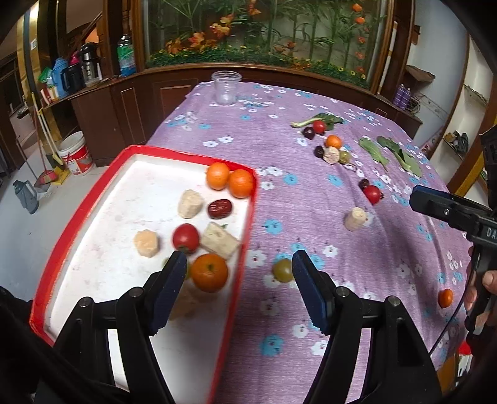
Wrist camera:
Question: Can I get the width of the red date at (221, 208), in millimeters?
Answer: 29 millimeters

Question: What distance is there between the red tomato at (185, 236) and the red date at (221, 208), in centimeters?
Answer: 5.8 centimeters

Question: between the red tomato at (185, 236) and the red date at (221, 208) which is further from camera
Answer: the red date

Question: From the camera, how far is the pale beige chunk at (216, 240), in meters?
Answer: 0.179 meters

